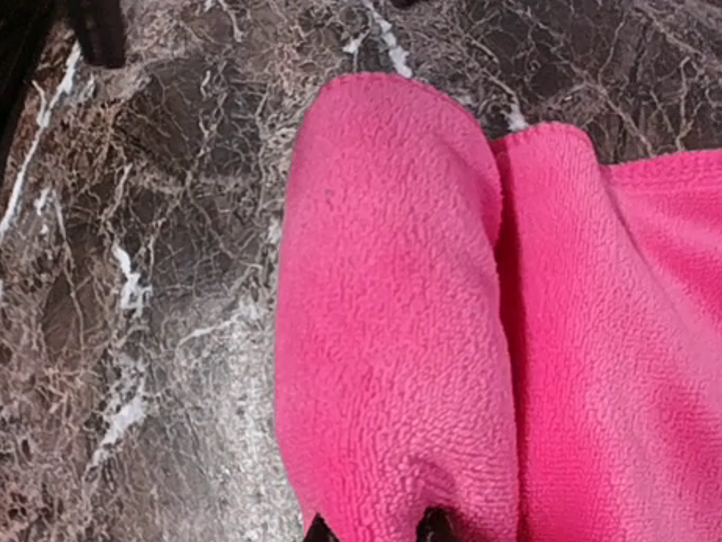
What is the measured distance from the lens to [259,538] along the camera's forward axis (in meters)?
0.124

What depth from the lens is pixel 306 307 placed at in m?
0.098

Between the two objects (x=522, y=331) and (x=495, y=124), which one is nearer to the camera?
(x=522, y=331)

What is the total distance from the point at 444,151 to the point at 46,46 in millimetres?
270

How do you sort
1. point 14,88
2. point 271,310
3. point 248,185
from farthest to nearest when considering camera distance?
point 14,88
point 248,185
point 271,310

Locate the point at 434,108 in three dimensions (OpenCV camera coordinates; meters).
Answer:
(0.016, -0.035, 0.112)

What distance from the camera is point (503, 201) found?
0.128 metres

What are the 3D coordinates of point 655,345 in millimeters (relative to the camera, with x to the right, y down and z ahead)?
(63, 16, 103)

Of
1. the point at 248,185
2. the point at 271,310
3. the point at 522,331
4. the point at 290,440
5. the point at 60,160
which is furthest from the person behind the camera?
the point at 60,160

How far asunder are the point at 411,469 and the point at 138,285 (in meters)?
0.119

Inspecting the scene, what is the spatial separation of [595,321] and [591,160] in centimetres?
4.2

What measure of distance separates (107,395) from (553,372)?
0.422 ft

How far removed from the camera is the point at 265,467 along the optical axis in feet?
0.435

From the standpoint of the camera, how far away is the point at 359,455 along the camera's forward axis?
83mm

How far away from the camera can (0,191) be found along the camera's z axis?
0.208 metres

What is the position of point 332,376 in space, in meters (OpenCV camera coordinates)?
(-0.005, 0.018, 0.090)

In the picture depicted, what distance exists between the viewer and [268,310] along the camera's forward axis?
0.496 ft

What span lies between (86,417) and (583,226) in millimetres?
152

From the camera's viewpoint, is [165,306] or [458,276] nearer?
[458,276]

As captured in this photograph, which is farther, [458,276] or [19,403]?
[19,403]

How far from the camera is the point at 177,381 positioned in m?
0.148

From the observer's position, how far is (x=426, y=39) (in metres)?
0.183

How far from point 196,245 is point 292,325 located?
80 mm
